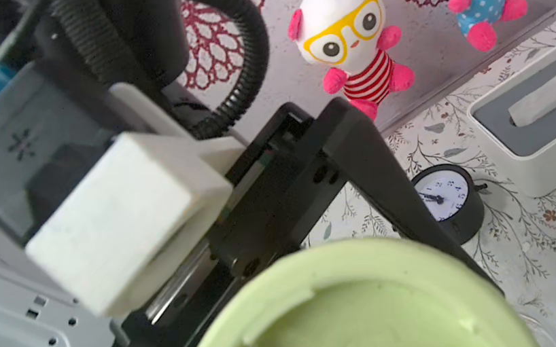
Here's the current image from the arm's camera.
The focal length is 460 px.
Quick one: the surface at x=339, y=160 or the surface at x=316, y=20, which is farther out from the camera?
The surface at x=316, y=20.

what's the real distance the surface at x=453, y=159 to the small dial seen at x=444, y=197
Approx. 9.7 cm.

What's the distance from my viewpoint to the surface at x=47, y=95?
Approx. 10.3 cm.

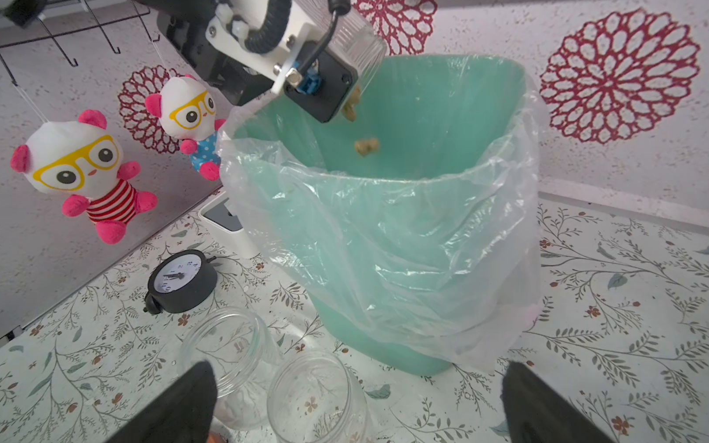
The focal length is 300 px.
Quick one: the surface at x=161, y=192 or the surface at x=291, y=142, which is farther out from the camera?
The surface at x=161, y=192.

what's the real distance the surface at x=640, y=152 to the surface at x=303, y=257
Approx. 53.0 cm.

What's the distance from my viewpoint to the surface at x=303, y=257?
Approx. 20.5 cm.

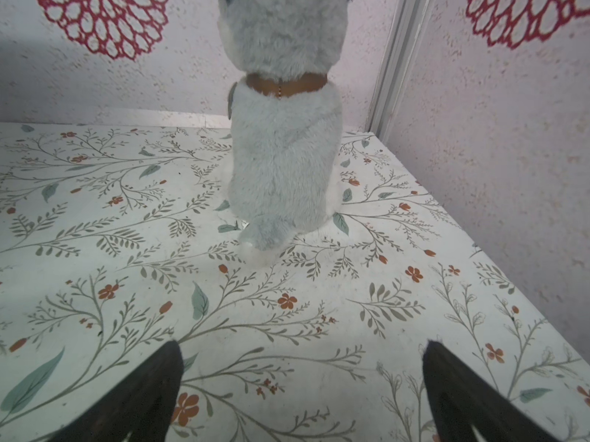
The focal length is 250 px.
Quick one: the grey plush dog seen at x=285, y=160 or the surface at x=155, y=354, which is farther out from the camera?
The grey plush dog seen at x=285, y=160.

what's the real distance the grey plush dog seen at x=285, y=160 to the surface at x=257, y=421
Approx. 17.1 cm.

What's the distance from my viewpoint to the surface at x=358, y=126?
Approx. 52.4 cm.

